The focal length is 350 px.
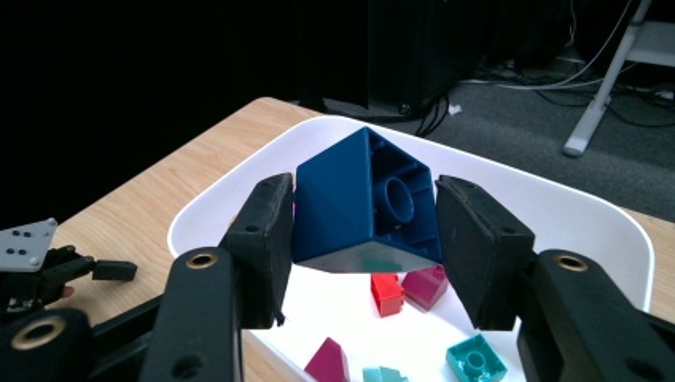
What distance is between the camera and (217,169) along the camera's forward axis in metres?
0.524

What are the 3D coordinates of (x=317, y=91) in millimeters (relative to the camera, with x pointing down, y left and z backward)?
(-441, 85, -1540)

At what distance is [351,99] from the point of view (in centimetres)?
162.8

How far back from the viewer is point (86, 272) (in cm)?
36.3

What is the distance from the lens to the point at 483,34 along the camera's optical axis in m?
1.841

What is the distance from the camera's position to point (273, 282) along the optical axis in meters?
0.077

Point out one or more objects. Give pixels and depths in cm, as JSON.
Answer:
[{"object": "white bin", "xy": [612, 231], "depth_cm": 20.6}]

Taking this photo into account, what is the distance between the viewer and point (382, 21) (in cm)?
146.6

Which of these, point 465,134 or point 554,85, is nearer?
point 465,134

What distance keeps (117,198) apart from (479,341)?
1.657 feet

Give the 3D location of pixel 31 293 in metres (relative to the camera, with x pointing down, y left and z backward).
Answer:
(0.089, 0.265, -0.298)

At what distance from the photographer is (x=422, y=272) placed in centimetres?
31.4

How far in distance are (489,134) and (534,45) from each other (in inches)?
24.77

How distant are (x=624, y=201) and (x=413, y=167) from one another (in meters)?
1.486

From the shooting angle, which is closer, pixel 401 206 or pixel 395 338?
pixel 401 206

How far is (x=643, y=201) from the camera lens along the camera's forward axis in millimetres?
1205

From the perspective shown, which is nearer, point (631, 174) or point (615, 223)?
point (615, 223)

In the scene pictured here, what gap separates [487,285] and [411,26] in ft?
5.012
